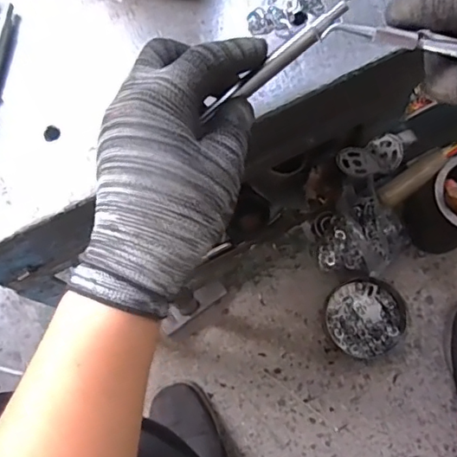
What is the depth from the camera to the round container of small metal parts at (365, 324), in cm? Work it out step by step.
Edge pixels: (323, 319), (407, 319)
True size across the line of sight: about 13.2 cm
Apparent size = 407 - 323 = 84 px
Focal length: about 520 px
Depth = focal length * true size / apparent size = 520 * 13.2 / 84 = 81.7 cm
